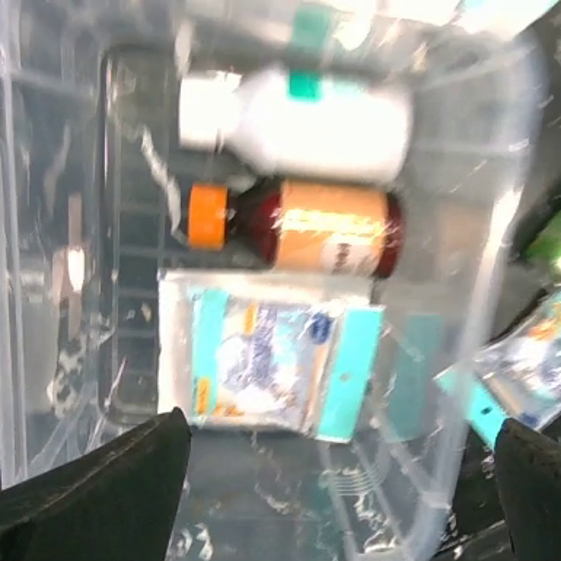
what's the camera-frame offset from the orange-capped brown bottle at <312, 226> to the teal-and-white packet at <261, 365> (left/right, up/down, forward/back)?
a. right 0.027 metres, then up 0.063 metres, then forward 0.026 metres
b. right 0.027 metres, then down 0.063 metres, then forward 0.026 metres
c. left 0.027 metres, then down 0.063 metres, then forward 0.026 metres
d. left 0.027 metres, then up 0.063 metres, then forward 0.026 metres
c
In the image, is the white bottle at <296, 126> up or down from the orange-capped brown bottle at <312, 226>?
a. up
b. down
a
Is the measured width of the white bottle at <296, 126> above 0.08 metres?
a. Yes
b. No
b
